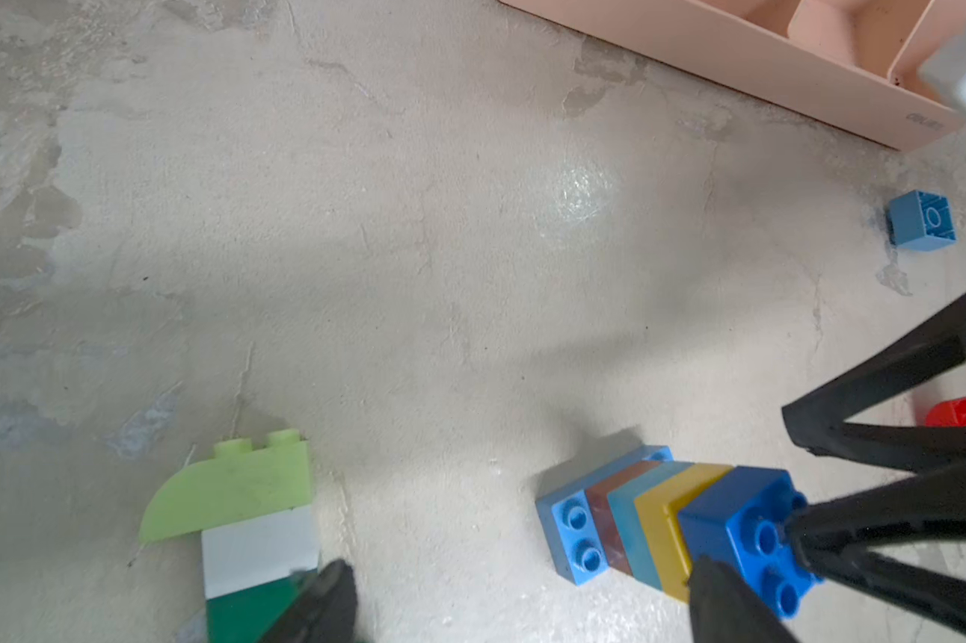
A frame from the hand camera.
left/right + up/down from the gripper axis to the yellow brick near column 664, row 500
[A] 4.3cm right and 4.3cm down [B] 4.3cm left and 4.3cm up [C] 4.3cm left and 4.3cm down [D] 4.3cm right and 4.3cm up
A
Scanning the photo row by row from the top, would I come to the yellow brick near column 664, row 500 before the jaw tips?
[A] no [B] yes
B
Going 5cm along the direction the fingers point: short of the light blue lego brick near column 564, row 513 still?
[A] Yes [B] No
A
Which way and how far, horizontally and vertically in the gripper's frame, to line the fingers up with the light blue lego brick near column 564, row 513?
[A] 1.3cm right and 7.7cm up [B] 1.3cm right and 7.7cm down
B
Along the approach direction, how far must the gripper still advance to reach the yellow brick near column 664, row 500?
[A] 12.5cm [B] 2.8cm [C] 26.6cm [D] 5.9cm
D
